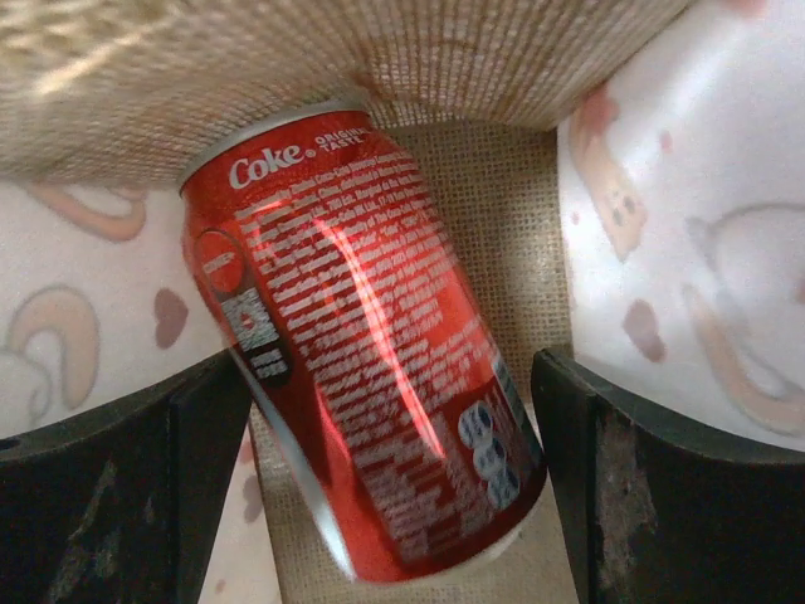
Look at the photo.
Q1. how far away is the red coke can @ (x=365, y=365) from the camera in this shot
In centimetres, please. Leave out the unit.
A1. 10.6

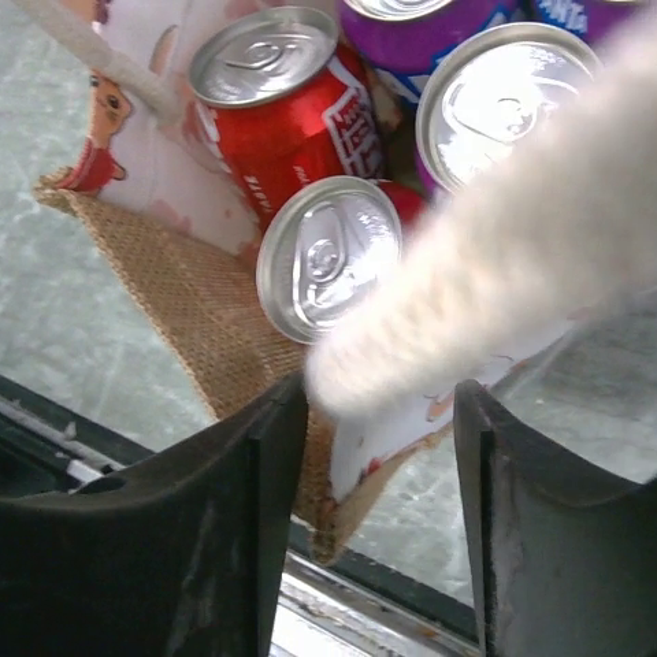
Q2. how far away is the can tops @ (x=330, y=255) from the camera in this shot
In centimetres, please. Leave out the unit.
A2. 16.2

